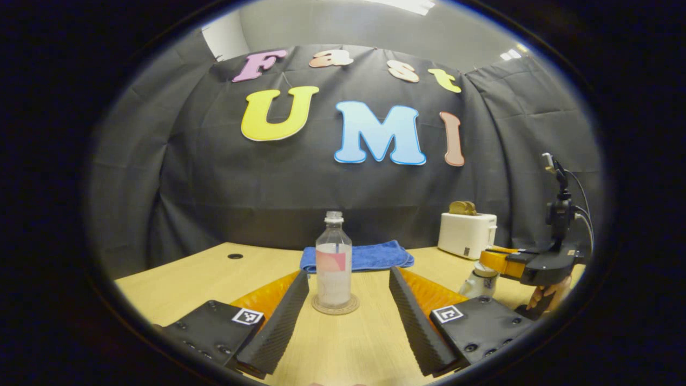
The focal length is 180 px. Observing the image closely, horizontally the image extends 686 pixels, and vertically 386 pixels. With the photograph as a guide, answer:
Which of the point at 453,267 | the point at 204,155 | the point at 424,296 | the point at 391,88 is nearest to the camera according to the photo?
the point at 424,296

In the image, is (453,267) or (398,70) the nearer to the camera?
(453,267)

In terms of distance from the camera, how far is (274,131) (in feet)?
1.998

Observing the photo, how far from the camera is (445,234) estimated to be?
585mm

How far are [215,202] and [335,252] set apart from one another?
624 mm

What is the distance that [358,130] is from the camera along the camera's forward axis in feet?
2.069

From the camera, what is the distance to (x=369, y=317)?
9.21 inches

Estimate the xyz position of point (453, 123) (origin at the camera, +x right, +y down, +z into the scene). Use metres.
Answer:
(0.577, -0.418, 0.708)

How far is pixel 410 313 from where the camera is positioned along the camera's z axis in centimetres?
7.5

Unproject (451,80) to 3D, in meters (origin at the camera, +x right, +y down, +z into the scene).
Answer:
(0.727, -0.865, 0.751)

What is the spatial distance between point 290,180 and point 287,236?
245mm

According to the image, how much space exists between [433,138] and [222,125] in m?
0.974

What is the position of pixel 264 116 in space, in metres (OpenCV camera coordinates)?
(-0.330, -0.366, 0.611)

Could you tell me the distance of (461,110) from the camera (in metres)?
0.732

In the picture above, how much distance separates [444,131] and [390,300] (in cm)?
82.9

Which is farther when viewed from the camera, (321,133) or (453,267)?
(321,133)

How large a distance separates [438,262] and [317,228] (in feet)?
1.486

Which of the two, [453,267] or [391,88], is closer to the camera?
[453,267]

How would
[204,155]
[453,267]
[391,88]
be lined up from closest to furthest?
[453,267]
[204,155]
[391,88]

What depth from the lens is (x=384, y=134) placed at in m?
0.640

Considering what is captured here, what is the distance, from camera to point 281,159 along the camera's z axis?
23.95 inches

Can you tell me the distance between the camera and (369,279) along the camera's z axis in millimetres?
408

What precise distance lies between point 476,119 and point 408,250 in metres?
0.981
